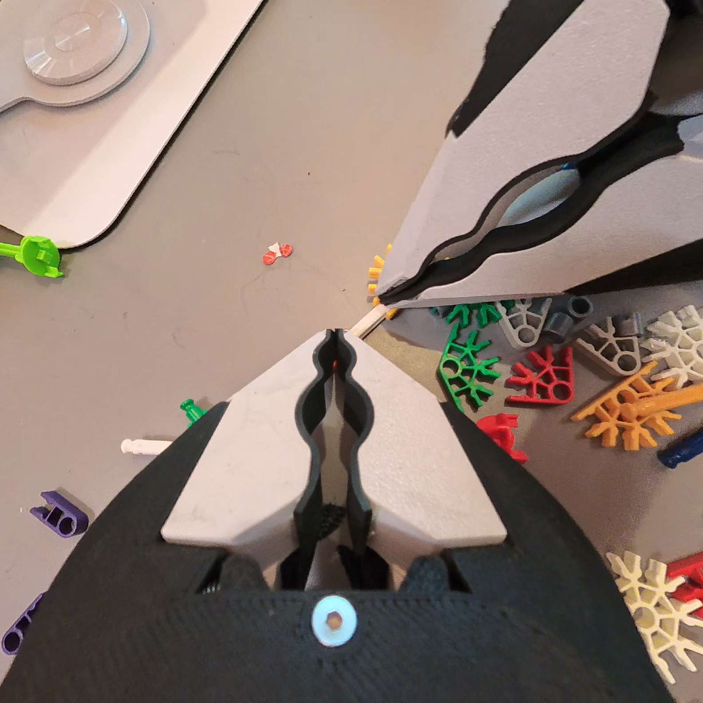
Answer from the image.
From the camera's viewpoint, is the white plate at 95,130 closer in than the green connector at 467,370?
No

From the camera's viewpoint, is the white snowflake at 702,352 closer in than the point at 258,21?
Yes

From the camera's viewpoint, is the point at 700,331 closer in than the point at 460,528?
No

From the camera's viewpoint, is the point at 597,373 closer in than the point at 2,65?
Yes

